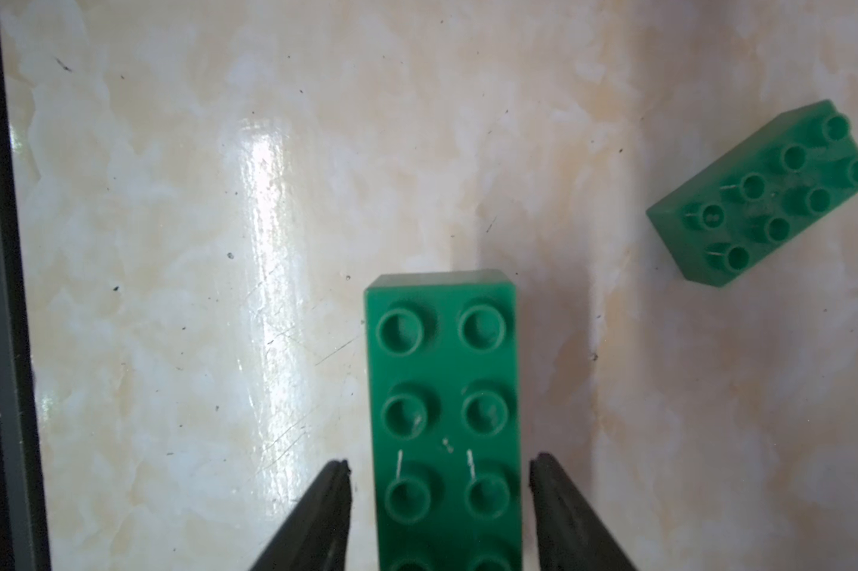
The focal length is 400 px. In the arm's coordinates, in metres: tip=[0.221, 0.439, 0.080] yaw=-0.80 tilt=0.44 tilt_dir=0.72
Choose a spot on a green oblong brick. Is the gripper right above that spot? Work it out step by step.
Green oblong brick: pixel (446, 398)
Going straight down, the gripper lands at: (444, 486)
Error right in the image ≈ 0.000 m
Error up in the image ≈ 0.022 m
Image right, in the arm's axes = (cos(yaw), sin(yaw)) = (cos(-0.80), sin(-0.80)) = (0.697, -0.717)
Image up, in the arm's axes = (-sin(yaw), cos(yaw)) = (0.717, 0.697)
Move = error right × image right + error up × image up = 0.000 × (0.697, -0.717) + 0.022 × (0.717, 0.697) = (0.016, 0.015) m
New position = tip + move = (0.221, 0.439) + (0.016, 0.015) = (0.237, 0.454) m
Length of the move = √(0.016² + 0.015²) = 0.022 m
Lined up (within 0.02 m)? 0.022 ≥ 0.02, so no
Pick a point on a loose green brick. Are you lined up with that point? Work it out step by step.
Loose green brick: pixel (762, 194)
Going straight down, the gripper lands at: (444, 486)
Error right in the image ≈ 0.109 m
Error up in the image ≈ 0.070 m
Image right, in the arm's axes = (cos(yaw), sin(yaw)) = (cos(-0.80), sin(-0.80)) = (0.697, -0.717)
Image up, in the arm's axes = (-sin(yaw), cos(yaw)) = (0.717, 0.697)
Move = error right × image right + error up × image up = 0.109 × (0.697, -0.717) + 0.070 × (0.717, 0.697) = (0.126, -0.029) m
New position = tip + move = (0.221, 0.439) + (0.126, -0.029) = (0.347, 0.410) m
Length of the move = √(0.126² + (-0.029)²) = 0.129 m
Lined up (within 0.02 m)? 0.129 ≥ 0.02, so no
